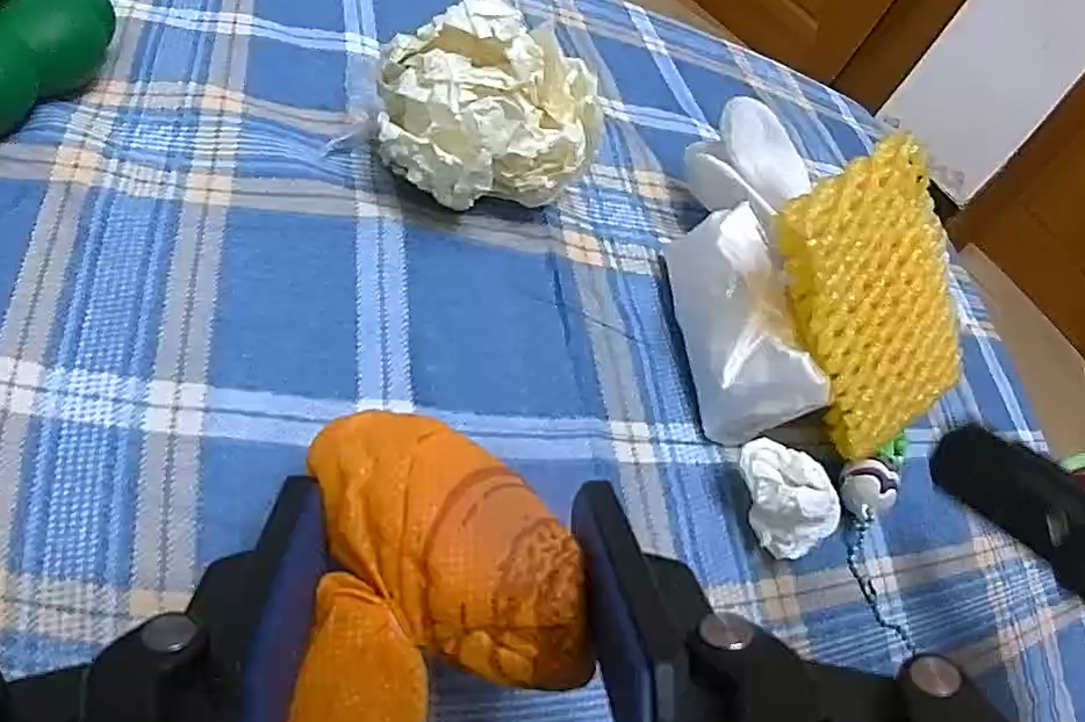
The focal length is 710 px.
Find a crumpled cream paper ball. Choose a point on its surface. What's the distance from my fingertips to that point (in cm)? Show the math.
Where the fingertips would meet: at (456, 499), depth ~ 13.1 cm
Crumpled cream paper ball: at (484, 117), depth ~ 17.8 cm
Forward = object depth - fingertip depth = 17.8 - 13.1 = 4.7 cm
Right of the fingertips ~ 0.7 cm
Down from the fingertips ~ -8.5 cm
Straight-line distance = sqrt(forward**2 + right**2 + down**2) = sqrt(4.7**2 + 0.7**2 + (-8.5)**2) = 9.7 cm
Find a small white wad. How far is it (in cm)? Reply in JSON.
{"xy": [787, 500], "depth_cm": 16.4}
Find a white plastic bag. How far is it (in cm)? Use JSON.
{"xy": [734, 326], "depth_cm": 18.8}
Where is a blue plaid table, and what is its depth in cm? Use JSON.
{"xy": [2, 431], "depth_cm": 12.8}
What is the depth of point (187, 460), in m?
0.141
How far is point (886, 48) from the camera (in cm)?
147.0
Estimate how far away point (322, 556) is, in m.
0.112
